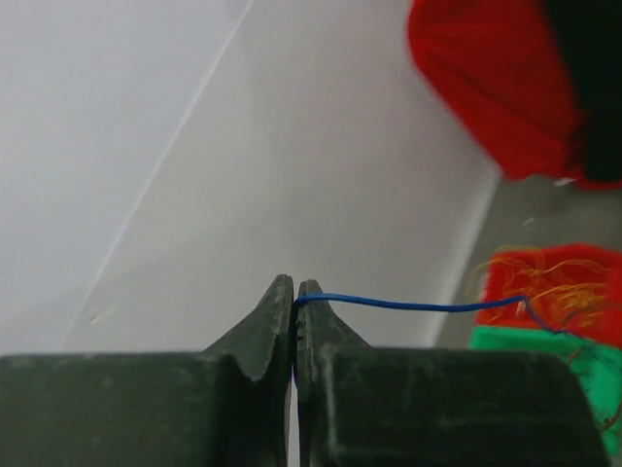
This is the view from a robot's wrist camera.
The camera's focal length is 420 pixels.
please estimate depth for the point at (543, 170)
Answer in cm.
Looks like 58.2 centimetres.
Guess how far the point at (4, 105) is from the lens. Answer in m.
0.553 metres.
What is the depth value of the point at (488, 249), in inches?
The camera is 31.2 inches from the point at (488, 249).
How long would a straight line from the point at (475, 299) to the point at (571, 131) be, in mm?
approx 323 millimetres
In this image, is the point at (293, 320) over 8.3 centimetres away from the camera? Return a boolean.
true
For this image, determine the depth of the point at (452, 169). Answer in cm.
84.5 centimetres.
